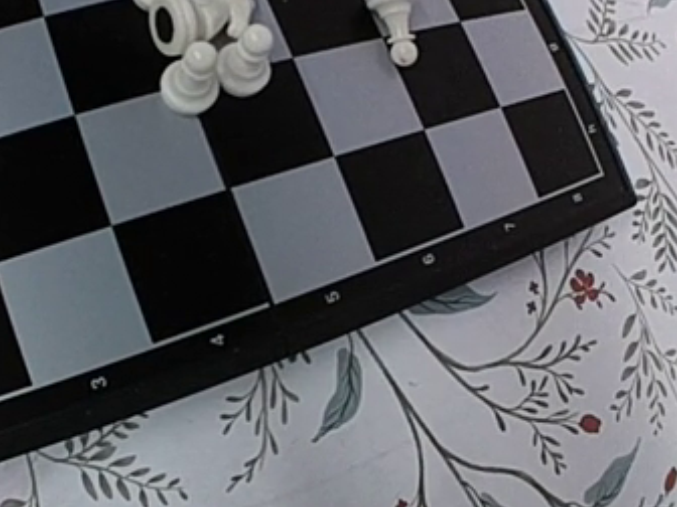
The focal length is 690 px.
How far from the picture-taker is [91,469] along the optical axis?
0.17 m

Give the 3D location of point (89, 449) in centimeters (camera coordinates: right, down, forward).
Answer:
(-6.4, 5.3, 16.8)

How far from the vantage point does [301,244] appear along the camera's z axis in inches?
7.20

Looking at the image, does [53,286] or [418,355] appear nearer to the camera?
[53,286]

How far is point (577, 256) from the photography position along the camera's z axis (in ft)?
0.78

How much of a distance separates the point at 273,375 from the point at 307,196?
5.1 centimetres

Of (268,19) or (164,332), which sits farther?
(268,19)

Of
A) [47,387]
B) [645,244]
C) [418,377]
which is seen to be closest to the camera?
[47,387]

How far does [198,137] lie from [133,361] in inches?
2.41

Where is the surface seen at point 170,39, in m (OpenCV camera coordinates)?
(-0.045, -0.059, 0.178)

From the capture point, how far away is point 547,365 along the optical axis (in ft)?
0.73

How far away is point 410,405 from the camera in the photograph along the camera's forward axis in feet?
0.67

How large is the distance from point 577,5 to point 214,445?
0.22 meters

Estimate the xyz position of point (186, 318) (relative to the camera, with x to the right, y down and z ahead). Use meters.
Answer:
(-0.038, 0.016, 0.168)

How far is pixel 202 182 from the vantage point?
176mm

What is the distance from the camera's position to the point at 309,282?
0.18m

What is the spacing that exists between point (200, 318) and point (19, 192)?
0.06 meters

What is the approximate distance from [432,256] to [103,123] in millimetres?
98

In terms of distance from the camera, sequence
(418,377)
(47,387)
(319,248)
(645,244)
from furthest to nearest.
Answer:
(645,244) > (418,377) > (319,248) > (47,387)

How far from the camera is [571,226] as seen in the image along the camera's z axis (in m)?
0.22

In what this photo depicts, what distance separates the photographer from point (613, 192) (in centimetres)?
22.9

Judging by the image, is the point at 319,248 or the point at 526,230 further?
the point at 526,230

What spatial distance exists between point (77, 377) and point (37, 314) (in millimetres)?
18
